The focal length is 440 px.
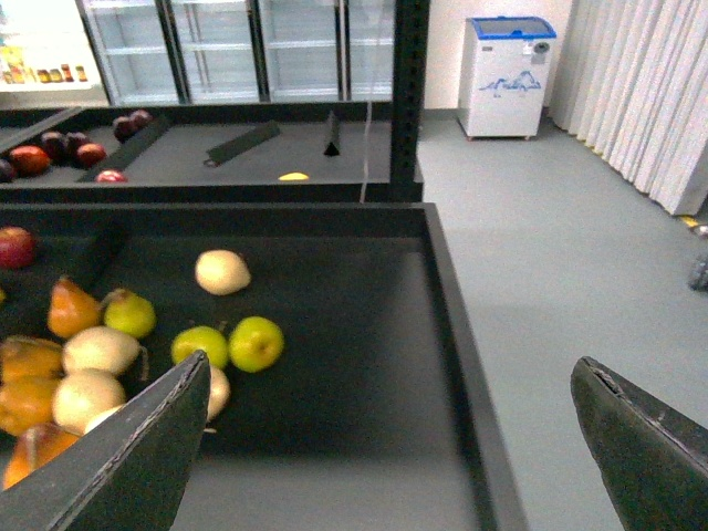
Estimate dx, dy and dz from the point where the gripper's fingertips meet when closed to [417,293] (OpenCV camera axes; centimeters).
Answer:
(10.3, 1.8, 67.5)

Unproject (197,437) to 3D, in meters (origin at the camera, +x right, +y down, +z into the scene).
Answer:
(-0.033, 0.035, 0.092)

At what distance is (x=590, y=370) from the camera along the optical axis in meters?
0.094

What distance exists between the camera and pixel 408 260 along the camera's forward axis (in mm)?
857

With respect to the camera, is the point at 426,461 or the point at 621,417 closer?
the point at 621,417

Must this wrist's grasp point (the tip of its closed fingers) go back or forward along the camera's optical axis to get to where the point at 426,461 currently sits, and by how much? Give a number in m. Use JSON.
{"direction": "forward", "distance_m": 0.415}

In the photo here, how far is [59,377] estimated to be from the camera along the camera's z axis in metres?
0.596

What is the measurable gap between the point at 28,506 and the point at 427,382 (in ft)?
1.933

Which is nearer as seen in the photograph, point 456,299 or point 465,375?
point 465,375

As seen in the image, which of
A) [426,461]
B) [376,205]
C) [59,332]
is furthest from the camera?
[376,205]

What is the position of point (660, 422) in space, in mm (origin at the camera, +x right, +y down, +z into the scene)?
(53, 26, 76)

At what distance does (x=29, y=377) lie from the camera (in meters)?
0.557

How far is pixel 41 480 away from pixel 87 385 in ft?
1.814

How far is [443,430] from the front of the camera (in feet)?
1.801

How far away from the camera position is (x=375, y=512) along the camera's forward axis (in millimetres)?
470

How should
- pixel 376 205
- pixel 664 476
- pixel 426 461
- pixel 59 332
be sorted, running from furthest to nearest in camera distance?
pixel 376 205, pixel 59 332, pixel 426 461, pixel 664 476

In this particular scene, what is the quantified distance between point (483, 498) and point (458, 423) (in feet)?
0.385

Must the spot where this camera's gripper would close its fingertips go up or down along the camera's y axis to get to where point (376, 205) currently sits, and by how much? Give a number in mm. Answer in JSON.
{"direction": "up", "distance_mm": 155}

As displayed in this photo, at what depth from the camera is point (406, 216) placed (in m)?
0.892

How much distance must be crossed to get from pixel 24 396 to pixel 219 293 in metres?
0.309

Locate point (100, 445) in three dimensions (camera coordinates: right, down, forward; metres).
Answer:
(-0.040, 0.028, 0.069)

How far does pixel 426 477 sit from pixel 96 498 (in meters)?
0.497

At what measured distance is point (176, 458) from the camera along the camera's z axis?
0.083 m

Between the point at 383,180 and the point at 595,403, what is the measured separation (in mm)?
856

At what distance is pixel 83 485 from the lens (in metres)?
0.062

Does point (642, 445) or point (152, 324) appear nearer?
point (642, 445)

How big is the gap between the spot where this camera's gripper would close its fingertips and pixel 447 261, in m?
0.678
